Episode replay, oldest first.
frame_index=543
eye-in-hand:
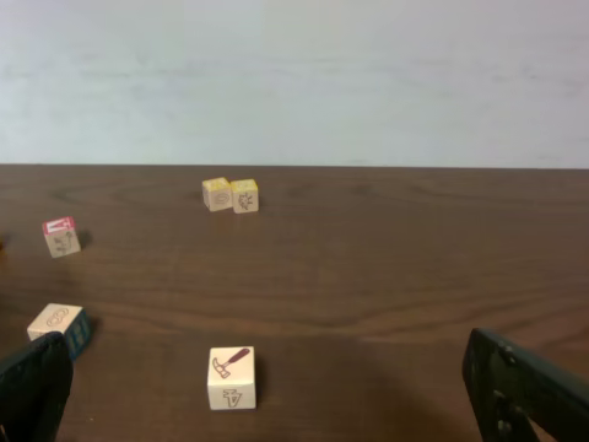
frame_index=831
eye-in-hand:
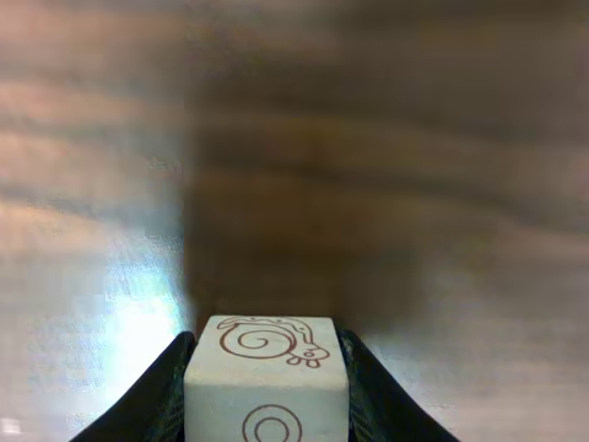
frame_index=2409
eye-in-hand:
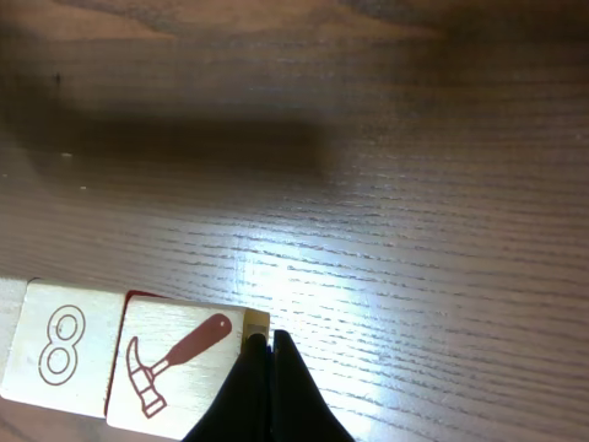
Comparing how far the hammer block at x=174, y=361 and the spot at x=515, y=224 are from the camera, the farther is the spot at x=515, y=224.
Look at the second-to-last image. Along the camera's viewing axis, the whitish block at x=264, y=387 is 7.1 centimeters out.
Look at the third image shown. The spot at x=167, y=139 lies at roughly 16.8 centimeters from the camera.
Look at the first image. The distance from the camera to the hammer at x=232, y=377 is 24.8 centimeters.
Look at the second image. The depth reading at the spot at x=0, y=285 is 9.7 centimeters.
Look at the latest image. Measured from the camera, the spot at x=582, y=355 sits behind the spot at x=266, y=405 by 9.2 centimeters.
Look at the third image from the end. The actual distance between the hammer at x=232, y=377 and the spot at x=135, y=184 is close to 37.9 centimeters.
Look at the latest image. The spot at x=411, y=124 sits 14.7 centimeters from the camera.
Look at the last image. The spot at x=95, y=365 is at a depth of 9.8 centimeters.
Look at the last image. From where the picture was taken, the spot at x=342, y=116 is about 15.1 centimeters away.
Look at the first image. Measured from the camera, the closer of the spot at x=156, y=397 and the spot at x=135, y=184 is the spot at x=156, y=397.
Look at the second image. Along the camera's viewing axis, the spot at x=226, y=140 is 9.0 centimeters out.
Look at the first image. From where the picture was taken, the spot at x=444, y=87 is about 54.8 centimeters away.
